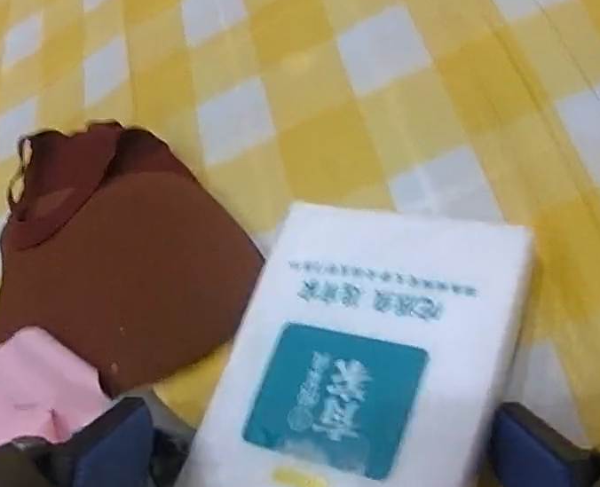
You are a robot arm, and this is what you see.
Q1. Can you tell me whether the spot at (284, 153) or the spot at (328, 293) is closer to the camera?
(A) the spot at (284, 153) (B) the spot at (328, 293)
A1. B

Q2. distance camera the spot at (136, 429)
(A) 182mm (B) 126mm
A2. B

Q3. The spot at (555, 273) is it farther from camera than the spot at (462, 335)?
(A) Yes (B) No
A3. A

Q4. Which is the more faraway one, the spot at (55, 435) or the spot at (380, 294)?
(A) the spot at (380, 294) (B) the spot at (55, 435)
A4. B

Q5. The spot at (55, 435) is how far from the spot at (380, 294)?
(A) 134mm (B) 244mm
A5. A

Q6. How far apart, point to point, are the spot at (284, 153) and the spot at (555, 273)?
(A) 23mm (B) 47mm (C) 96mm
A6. C

